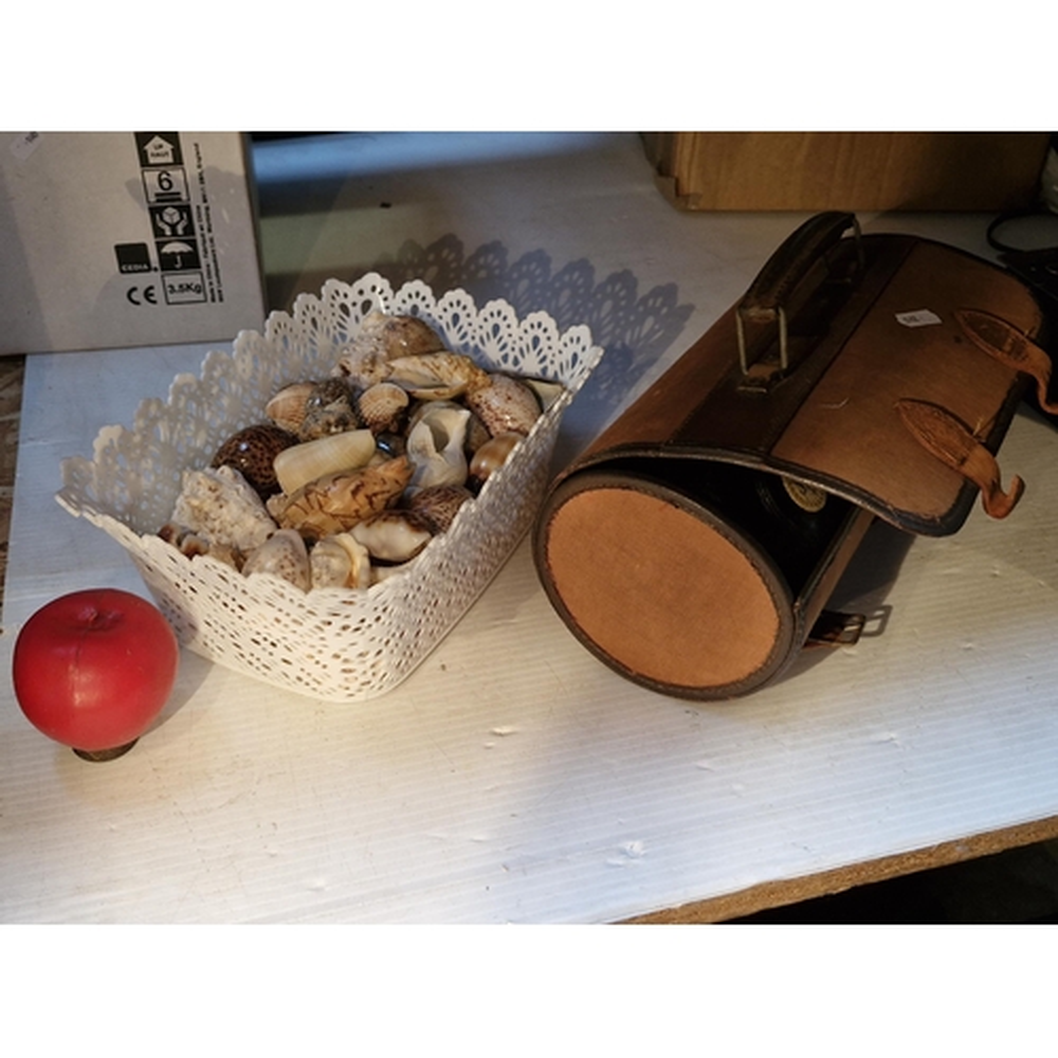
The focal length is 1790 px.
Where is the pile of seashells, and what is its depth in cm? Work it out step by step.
Pixel: (358, 460)
Opposite edges: (185, 553), (557, 384)
Span in pixels = sqrt((557 - 185)**2 + (553 - 384)**2) = 409 px
Actual span ~ 20.3 cm
Distance = focal length * actual span / span in pixels = 1790 * 20.3 / 409 = 88.8 cm
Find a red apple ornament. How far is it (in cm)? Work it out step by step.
Pixel: (96, 669)
Opposite edges: (58, 741), (136, 595)
Span in pixels = sqrt((136 - 58)**2 + (741 - 595)**2) = 166 px
Actual span ~ 7.2 cm
Distance = focal length * actual span / span in pixels = 1790 * 7.2 / 166 = 77.6 cm
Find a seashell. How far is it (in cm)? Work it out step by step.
Pixel: (343, 498)
Opposite edges: (280, 521), (411, 472)
Span in pixels = sqrt((411 - 280)**2 + (521 - 472)**2) = 140 px
Actual span ~ 6.6 cm
Distance = focal length * actual span / span in pixels = 1790 * 6.6 / 140 = 84.4 cm
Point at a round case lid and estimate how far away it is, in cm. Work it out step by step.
Pixel: (663, 587)
Opposite edges: (546, 504), (779, 667)
Span in pixels = sqrt((779 - 546)**2 + (667 - 504)**2) = 284 px
Actual span ~ 13.1 cm
Distance = focal length * actual span / span in pixels = 1790 * 13.1 / 284 = 82.6 cm
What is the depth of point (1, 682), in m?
0.868
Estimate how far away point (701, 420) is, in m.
0.817
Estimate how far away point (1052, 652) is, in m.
0.907
